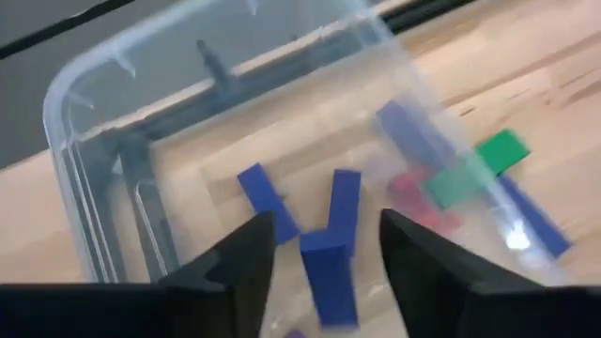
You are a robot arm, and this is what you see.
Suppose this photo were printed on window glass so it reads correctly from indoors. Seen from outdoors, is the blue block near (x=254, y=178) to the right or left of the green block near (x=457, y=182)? right
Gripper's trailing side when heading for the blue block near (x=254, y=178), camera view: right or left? right
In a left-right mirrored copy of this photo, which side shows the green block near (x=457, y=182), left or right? left
